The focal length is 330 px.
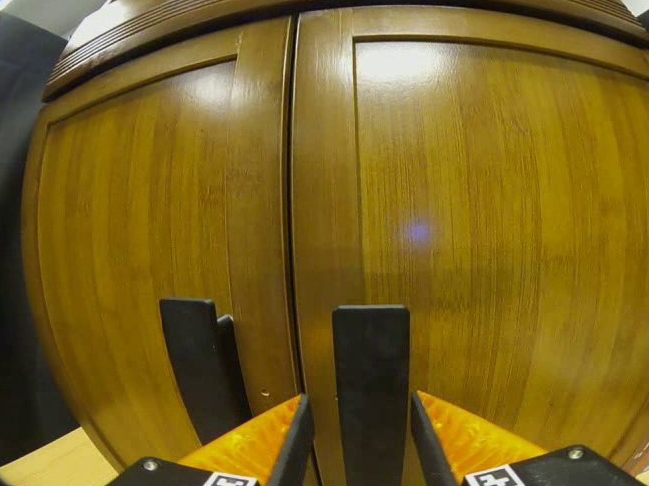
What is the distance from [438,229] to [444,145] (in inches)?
1.93

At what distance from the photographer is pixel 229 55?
6.61 inches

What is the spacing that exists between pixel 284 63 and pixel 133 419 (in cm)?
34.0

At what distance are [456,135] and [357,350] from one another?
0.418ft

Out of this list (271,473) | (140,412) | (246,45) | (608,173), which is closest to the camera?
(271,473)

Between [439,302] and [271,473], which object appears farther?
[439,302]

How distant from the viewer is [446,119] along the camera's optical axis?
0.478 feet

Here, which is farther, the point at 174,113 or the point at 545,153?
the point at 174,113

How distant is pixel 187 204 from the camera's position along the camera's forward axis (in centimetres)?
18.0

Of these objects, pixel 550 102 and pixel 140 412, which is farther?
pixel 140 412

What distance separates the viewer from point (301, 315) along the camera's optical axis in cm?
16.4

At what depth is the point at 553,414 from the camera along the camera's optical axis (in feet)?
0.469

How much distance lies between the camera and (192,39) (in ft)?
0.568

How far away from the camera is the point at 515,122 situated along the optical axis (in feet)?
0.454

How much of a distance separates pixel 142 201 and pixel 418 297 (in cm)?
18.3

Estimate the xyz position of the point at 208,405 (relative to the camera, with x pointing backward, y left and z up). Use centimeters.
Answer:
(-15.1, 6.7, -10.3)

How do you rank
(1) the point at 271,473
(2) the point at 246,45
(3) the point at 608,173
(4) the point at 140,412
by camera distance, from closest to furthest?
1. (1) the point at 271,473
2. (3) the point at 608,173
3. (2) the point at 246,45
4. (4) the point at 140,412

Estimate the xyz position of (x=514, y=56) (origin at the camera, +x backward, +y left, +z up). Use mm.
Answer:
(-133, -110, 128)

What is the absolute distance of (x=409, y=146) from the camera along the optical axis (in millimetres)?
150

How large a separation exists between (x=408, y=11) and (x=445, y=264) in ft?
0.582

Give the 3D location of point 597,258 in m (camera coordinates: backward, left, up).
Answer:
(-0.133, -0.156, -0.009)

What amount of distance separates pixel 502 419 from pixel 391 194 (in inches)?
6.87

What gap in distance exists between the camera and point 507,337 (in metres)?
0.147
